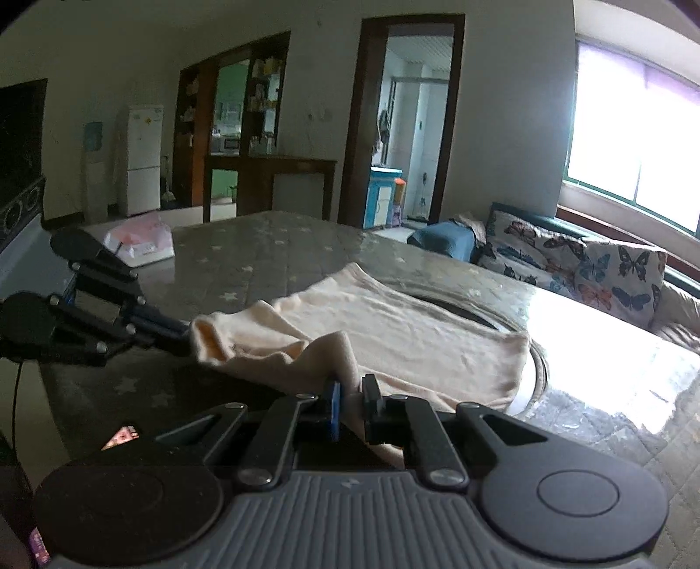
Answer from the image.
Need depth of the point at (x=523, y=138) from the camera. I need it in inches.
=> About 64.9 in
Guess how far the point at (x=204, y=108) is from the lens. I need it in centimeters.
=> About 342.9 cm
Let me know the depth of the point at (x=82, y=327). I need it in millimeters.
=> About 162 mm
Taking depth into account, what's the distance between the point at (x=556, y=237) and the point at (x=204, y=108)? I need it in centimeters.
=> About 431.1 cm
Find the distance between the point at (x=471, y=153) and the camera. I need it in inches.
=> About 73.9 in
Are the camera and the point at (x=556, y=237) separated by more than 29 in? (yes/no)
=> Yes
